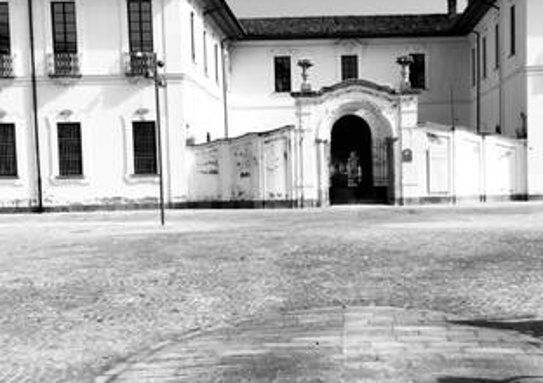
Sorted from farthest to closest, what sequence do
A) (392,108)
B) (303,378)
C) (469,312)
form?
(392,108)
(469,312)
(303,378)

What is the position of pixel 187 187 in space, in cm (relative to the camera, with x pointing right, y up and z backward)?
(-341, 16, -3455)

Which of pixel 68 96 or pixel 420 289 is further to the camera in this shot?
pixel 68 96

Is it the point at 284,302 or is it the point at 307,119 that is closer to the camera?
the point at 284,302

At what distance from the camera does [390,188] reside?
3364cm

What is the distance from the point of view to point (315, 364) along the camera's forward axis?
6364 millimetres

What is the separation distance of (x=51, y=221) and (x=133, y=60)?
8.97 metres

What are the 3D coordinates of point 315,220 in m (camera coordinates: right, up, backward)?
(1.34, -0.86, -24.97)

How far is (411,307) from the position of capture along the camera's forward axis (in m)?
9.00

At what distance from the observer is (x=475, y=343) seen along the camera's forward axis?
697 cm

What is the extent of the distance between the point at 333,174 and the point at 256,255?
74.0 ft

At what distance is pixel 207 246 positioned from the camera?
16.8 meters

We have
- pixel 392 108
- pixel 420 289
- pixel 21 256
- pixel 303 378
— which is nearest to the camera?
pixel 303 378

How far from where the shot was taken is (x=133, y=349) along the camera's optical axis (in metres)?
7.47

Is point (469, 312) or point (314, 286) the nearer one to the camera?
point (469, 312)

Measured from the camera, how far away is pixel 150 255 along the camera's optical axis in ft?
50.6

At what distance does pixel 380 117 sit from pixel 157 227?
512 inches

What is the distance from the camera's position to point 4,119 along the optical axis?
34.8 meters

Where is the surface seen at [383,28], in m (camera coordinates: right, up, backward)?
(5.86, 8.47, -43.44)

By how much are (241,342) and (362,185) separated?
96.3ft

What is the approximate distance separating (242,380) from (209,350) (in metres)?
1.11

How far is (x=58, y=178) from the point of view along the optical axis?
3474 centimetres

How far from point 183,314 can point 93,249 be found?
26.7 feet
